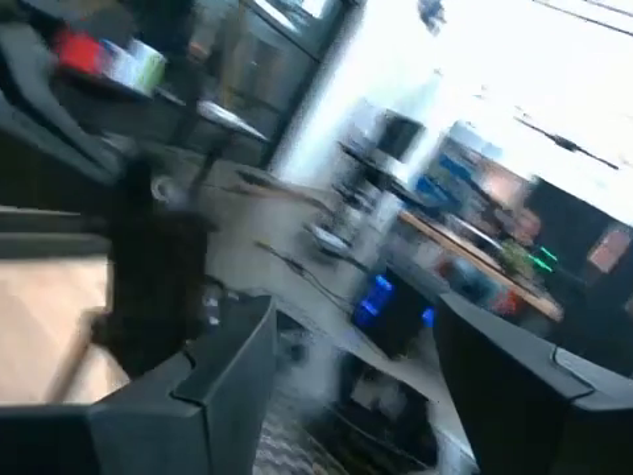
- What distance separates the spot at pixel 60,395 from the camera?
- I'd say 294 mm.
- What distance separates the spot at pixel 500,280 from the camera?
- I'd say 2856 mm.
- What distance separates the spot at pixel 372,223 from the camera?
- I'd say 3809 mm.
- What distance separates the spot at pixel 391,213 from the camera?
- I'd say 3666 mm.
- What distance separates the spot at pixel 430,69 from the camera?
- I'd say 4839 mm.
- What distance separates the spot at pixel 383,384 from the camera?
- I'd say 335 mm.
